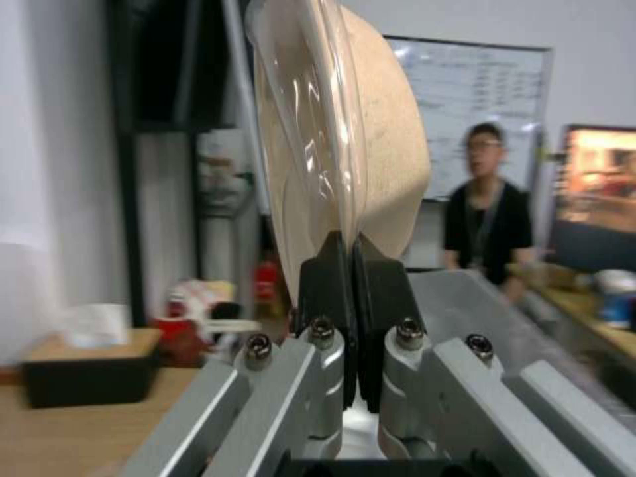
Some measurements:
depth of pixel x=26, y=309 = 0.657 m
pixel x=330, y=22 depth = 0.137 m
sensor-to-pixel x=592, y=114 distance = 2.487 m
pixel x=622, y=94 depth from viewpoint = 2.455 m
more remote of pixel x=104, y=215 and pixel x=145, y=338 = pixel x=104, y=215
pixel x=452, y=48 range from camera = 2.340 m
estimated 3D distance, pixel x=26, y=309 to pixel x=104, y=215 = 0.235 m
